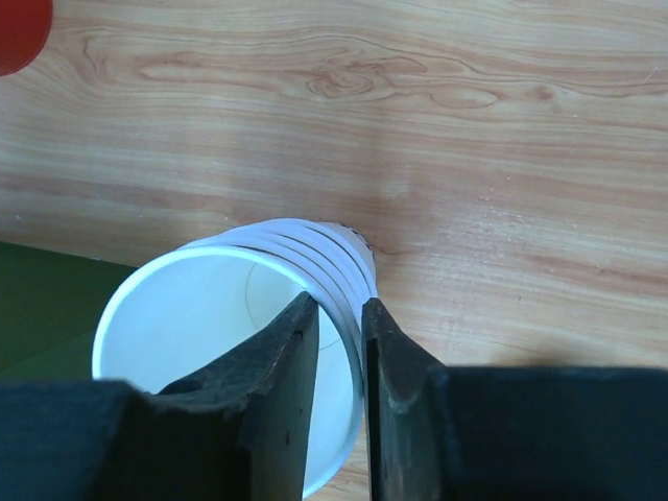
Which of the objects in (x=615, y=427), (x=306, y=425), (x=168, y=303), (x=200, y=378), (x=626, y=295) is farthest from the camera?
(x=626, y=295)

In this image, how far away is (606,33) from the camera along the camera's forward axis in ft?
0.911

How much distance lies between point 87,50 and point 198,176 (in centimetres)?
12.3

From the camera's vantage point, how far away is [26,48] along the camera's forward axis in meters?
0.326

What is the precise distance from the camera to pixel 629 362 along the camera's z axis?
1.011ft

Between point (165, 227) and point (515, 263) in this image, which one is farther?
point (165, 227)

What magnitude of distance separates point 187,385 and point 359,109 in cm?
26.6

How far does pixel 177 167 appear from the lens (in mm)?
338

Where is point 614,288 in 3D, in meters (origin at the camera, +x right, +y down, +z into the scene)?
(0.196, 0.027, 0.302)

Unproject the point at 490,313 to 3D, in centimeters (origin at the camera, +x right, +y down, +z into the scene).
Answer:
(11.3, 4.6, 31.9)

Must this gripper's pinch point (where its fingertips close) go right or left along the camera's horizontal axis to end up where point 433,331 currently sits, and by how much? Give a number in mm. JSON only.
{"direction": "right", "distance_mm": 72}

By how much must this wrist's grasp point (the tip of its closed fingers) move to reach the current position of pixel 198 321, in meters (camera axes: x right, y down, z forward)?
(-0.055, 0.011, 0.029)

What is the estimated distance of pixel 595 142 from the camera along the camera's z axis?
0.949ft

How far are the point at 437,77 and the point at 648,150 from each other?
0.148 m

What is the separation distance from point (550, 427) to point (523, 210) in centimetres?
29.9

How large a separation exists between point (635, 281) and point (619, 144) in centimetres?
9.5

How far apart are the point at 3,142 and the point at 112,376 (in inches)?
12.01

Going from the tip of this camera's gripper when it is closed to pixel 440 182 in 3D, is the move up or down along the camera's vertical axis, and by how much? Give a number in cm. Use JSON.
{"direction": "up", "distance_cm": 6.5}

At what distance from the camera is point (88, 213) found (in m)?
0.356

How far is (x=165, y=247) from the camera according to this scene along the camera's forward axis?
1.150ft

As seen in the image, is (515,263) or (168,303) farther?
(515,263)

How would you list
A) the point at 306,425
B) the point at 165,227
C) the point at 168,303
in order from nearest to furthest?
the point at 306,425, the point at 168,303, the point at 165,227

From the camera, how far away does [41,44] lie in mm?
335

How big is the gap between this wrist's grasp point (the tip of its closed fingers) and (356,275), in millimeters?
23

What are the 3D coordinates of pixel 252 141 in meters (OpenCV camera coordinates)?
(-0.059, -0.079, 0.326)

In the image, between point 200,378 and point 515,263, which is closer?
point 200,378

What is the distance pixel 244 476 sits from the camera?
0.219ft
